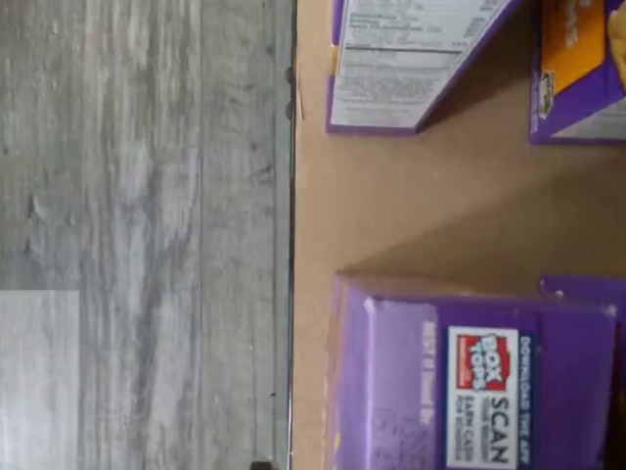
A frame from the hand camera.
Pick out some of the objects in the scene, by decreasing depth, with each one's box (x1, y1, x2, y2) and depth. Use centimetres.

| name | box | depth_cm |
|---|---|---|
| purple snack box | [530, 0, 626, 144] | 25.0 |
| purple snack box | [327, 0, 524, 135] | 19.4 |
| purple snack box | [326, 279, 616, 470] | 10.8 |

